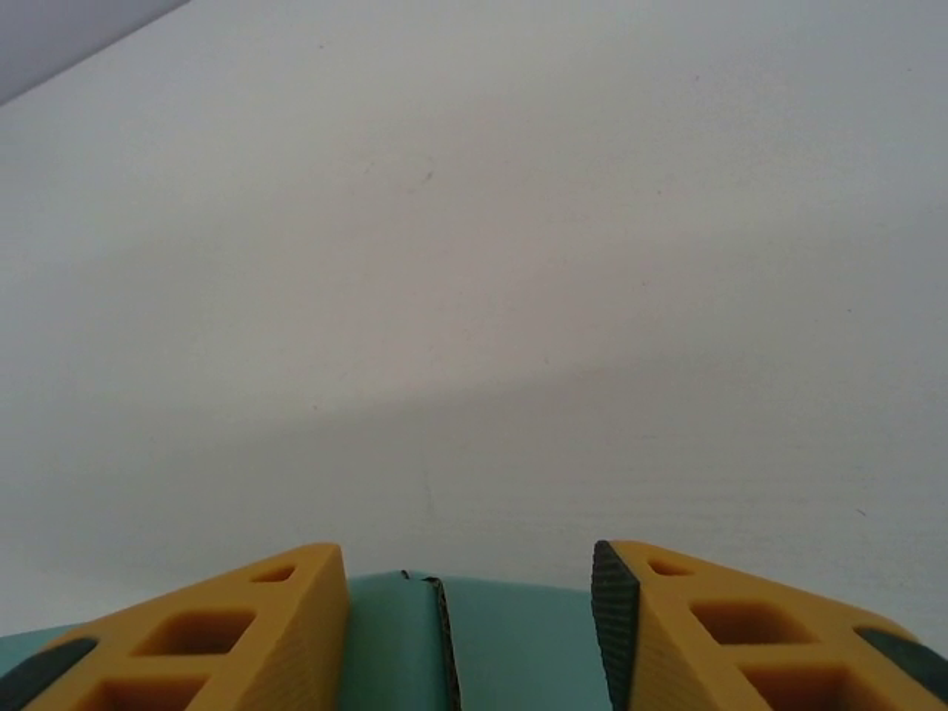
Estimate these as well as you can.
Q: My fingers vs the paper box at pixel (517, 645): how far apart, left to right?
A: 1.1 cm right
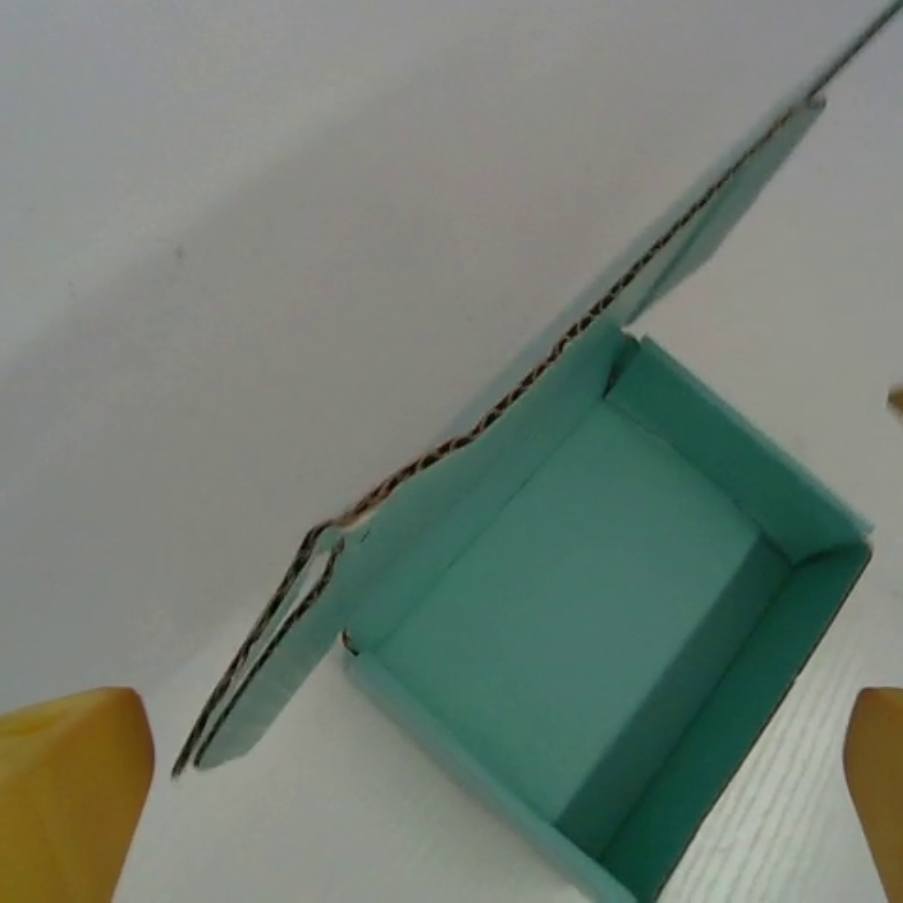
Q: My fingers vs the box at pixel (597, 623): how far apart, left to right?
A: 3.2 cm right
